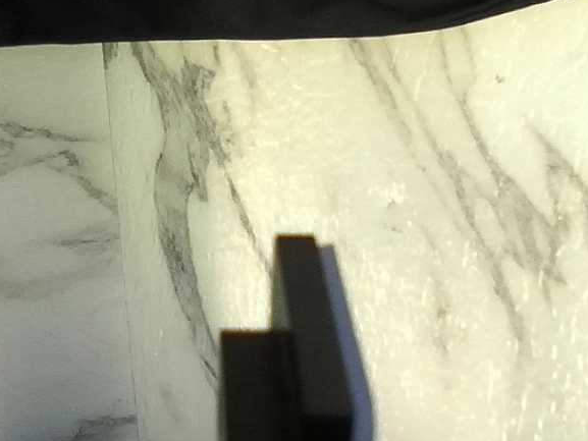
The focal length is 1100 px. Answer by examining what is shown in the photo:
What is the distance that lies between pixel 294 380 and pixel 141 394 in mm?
497

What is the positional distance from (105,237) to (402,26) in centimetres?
18.7

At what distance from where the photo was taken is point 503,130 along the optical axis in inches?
21.64

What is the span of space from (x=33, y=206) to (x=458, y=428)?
0.831ft

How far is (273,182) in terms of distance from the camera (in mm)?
568

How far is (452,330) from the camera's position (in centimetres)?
56.8

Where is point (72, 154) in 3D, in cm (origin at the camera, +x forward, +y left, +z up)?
(57.9, 11.8, 3.5)

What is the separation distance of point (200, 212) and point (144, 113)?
5.9 centimetres

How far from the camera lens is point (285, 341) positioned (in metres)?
0.119

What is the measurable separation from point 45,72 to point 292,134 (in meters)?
0.135

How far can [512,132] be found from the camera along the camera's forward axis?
1.803 feet

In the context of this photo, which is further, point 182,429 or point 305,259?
point 182,429

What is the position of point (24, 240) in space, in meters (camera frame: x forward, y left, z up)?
(0.590, 0.147, -0.011)

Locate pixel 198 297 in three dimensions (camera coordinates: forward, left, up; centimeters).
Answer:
(58.2, 5.1, -4.1)

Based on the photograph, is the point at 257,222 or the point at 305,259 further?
the point at 257,222

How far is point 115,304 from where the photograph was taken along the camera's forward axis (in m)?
0.589

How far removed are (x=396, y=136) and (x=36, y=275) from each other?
0.678ft

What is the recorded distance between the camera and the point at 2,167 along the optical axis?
585 millimetres

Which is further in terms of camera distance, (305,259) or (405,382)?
(405,382)

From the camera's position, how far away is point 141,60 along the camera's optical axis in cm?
56.7

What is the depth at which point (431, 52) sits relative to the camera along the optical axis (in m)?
0.548
